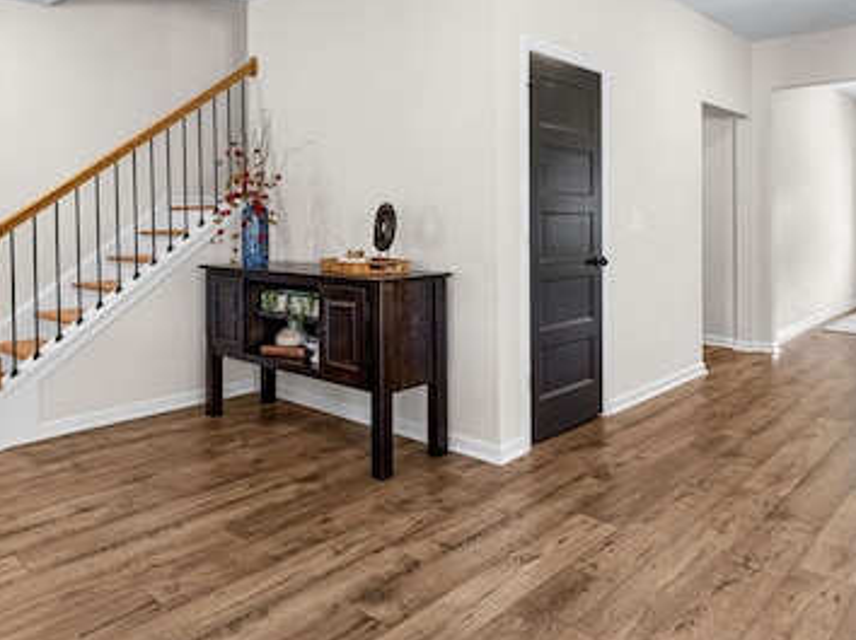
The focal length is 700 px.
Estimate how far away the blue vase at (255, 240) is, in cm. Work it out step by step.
Edge pixels: (255, 205), (255, 269)
Actual span ≈ 36.6 cm
Span in the image = 269 − 205 = 64 px
Distance from the camera = focal length × actual span / span in the image = 700 × 36.6 / 64 = 400.3 cm
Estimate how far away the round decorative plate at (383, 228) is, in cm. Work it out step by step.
Edge pixels: (386, 202), (383, 254)
Actual span ≈ 26.0 cm
Span in the image = √((386 − 383)² + (254 − 202)²) = 52 px
Distance from the camera = focal length × actual span / span in the image = 700 × 26.0 / 52 = 350.0 cm
